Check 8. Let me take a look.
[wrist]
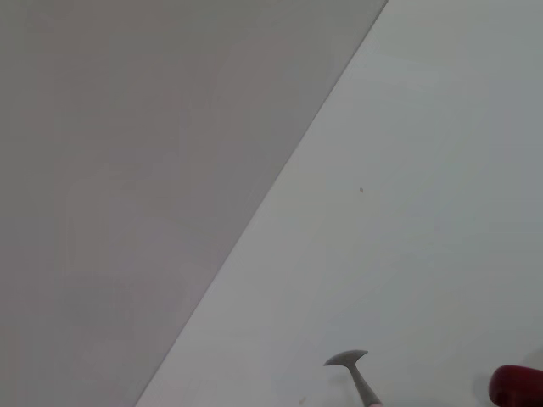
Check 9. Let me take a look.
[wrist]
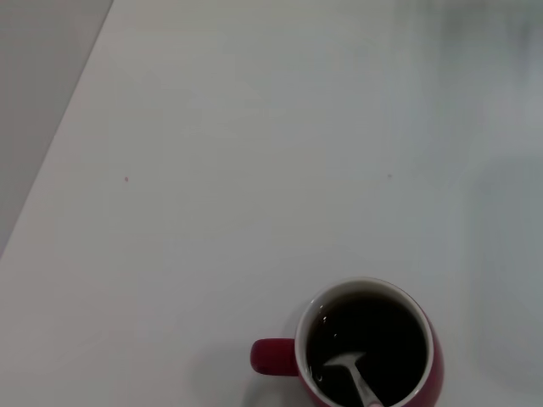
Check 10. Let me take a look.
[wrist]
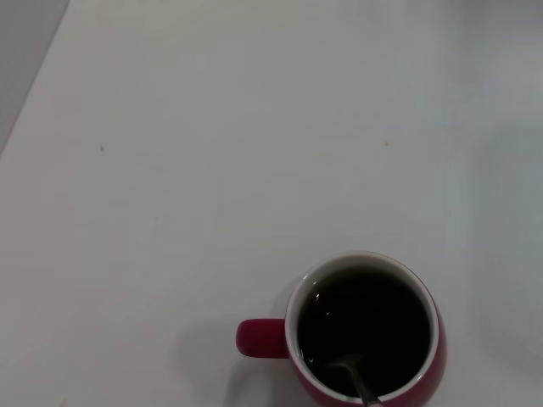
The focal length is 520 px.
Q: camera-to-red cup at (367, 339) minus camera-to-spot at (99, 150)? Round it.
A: -16 centimetres.
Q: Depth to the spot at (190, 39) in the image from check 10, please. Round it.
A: 51 centimetres.
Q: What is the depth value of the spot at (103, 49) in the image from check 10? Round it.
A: 54 centimetres.
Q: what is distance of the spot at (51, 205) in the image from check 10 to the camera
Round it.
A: 47 centimetres.
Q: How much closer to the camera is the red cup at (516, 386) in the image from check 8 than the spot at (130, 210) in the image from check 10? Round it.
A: 12 centimetres.
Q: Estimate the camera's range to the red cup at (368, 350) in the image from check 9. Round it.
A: 36 centimetres.
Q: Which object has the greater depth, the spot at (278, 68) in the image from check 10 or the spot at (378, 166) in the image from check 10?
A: The spot at (278, 68) in the image from check 10.
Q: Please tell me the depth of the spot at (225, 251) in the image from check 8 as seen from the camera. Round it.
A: 56 centimetres.
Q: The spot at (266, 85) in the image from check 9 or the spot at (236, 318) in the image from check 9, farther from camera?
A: The spot at (266, 85) in the image from check 9.
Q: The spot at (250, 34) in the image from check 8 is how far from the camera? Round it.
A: 50 centimetres.
